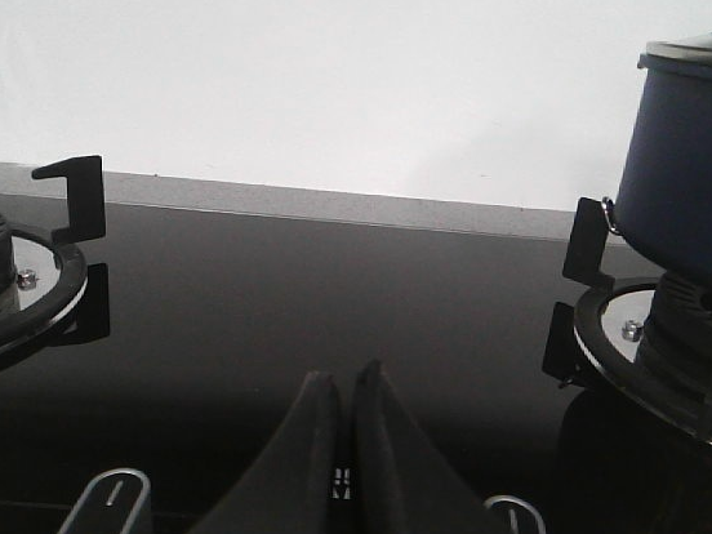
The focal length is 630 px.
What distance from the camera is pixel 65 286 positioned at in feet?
1.050

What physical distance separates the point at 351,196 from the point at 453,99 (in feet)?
0.387

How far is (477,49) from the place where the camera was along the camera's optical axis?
512mm

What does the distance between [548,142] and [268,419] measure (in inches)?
15.31

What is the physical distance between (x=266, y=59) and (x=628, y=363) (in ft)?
1.162

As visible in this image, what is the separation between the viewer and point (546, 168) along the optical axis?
21.79 inches

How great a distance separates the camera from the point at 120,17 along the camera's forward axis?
1.589ft

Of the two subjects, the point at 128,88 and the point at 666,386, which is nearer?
the point at 666,386

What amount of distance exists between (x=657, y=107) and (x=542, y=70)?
0.268m

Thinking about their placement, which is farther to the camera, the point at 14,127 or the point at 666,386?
the point at 14,127

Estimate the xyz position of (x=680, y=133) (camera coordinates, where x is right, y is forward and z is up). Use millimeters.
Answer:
(131, 257, 54)

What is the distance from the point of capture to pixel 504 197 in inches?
22.14

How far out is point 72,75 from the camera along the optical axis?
0.503 metres

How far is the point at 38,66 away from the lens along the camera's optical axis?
499 millimetres

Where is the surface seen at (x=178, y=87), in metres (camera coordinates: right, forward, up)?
(-0.144, 0.508, 0.147)

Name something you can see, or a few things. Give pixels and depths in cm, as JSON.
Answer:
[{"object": "pot", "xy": [695, 173], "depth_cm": 25.2}]

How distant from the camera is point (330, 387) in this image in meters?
0.106

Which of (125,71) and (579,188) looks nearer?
(125,71)
